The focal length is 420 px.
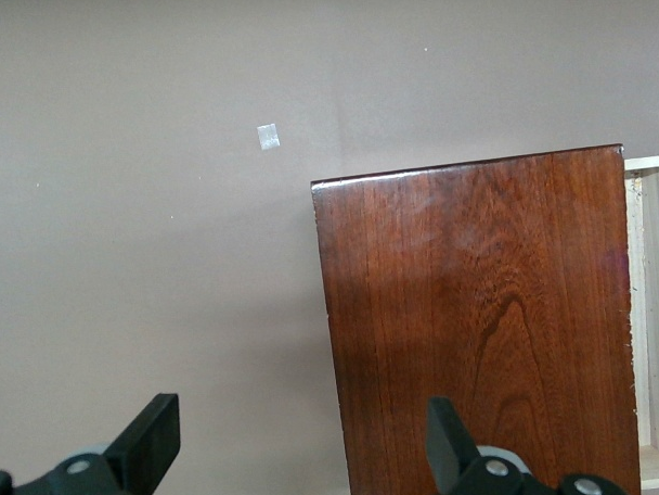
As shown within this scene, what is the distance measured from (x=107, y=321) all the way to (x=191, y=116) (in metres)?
0.296

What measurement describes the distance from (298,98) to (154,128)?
0.189 m

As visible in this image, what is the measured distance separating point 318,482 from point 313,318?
236mm

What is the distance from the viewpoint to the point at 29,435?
1.913ft

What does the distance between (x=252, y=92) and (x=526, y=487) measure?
0.521 metres

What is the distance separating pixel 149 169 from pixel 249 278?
192mm

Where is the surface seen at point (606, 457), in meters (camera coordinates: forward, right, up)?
(0.363, 0.241, -0.183)

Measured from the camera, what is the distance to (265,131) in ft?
1.759

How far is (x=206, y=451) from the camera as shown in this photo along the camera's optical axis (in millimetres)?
583

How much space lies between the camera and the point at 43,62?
20.85 inches

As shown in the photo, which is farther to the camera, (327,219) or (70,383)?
(70,383)

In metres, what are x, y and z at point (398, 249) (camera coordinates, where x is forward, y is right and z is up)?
(0.343, 0.056, -0.001)

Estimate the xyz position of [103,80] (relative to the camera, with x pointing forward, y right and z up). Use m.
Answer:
(0.531, -0.288, 0.212)

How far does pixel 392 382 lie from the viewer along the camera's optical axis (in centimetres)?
35.6

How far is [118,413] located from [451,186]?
0.536 meters

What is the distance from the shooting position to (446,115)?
53.4cm

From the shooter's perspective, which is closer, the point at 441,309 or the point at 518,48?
the point at 441,309

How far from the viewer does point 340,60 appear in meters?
0.527

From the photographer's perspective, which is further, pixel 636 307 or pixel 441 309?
pixel 636 307

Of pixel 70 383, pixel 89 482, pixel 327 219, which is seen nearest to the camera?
pixel 89 482

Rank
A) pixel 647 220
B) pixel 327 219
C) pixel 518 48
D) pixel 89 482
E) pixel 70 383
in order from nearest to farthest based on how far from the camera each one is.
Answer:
pixel 89 482 → pixel 327 219 → pixel 647 220 → pixel 518 48 → pixel 70 383

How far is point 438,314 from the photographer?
34.9cm

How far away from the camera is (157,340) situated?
1.861 feet
